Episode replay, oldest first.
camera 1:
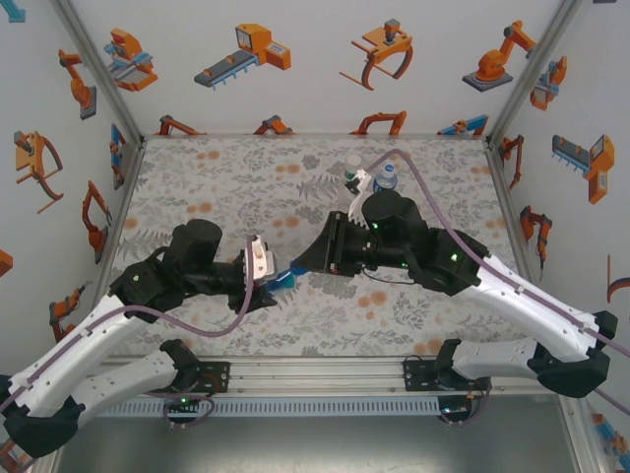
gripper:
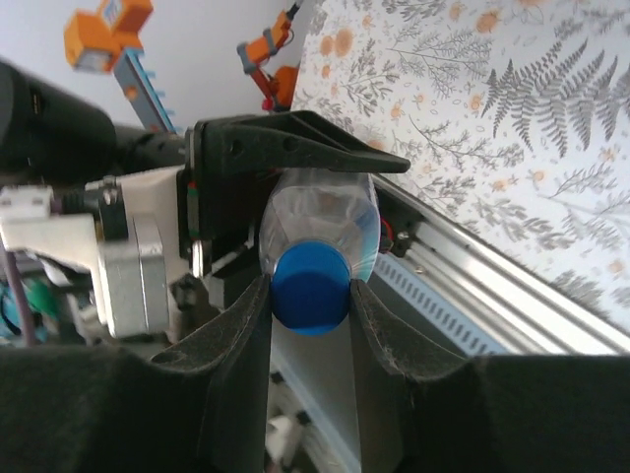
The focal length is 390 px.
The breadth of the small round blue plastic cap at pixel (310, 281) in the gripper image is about 27 mm.
